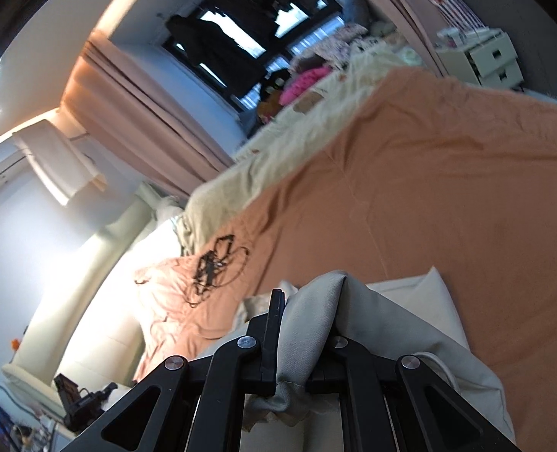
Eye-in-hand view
The spot at pixel (122, 178) lies at roughly 1694 mm from the camera.
Relative to the camera, the spot at pixel (378, 117) sits at a depth of 577 mm.
The distance between the lens and the spot at pixel (334, 267) is 432 mm.
Between the spot at pixel (161, 253) and the spot at pixel (340, 199), the more distant from the lens is the spot at pixel (161, 253).
Measured from the camera, the closer of the spot at pixel (443, 136) and the spot at pixel (223, 54) is the spot at pixel (443, 136).
